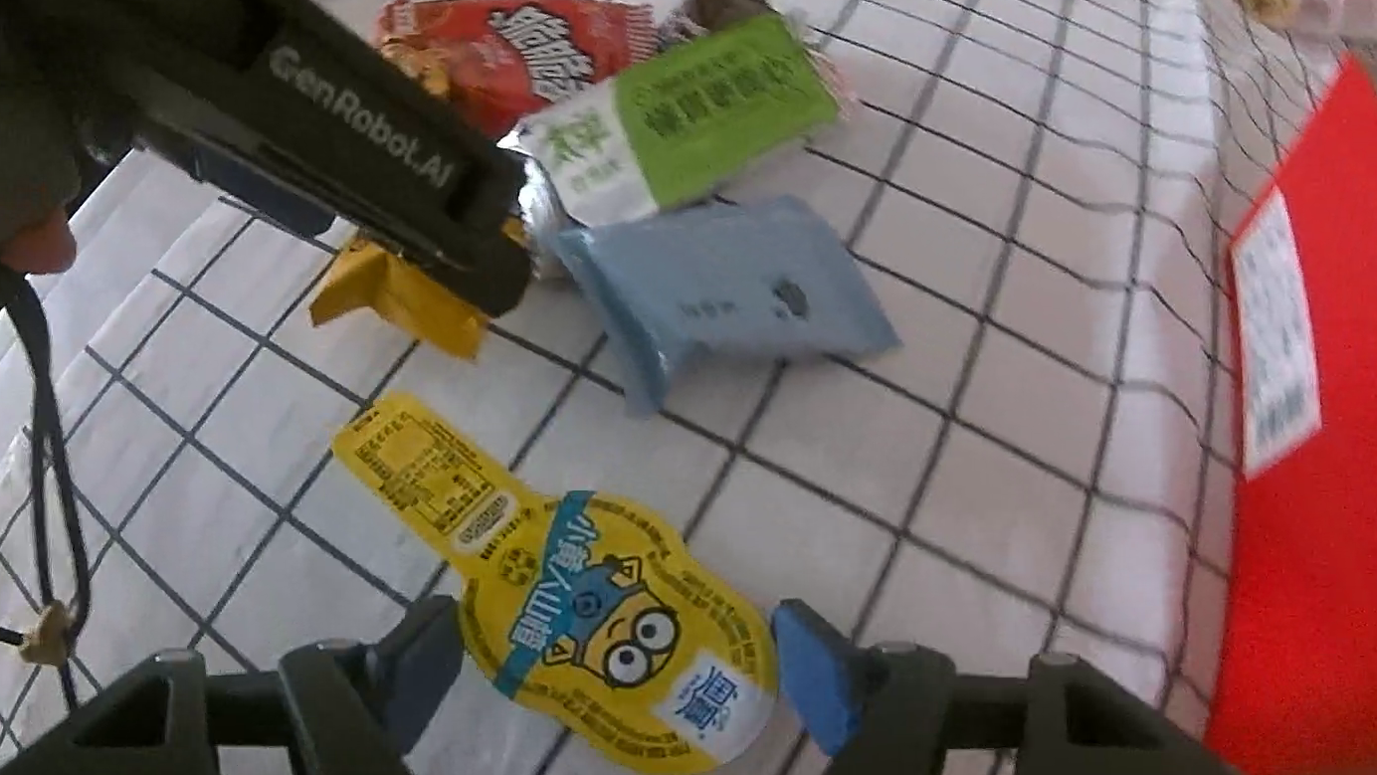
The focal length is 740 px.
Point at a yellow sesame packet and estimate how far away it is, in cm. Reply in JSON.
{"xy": [588, 613], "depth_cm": 13.4}
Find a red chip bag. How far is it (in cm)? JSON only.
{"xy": [516, 56], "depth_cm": 22.8}
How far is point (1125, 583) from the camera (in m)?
0.161
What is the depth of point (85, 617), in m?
0.170
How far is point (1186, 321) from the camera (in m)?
0.193
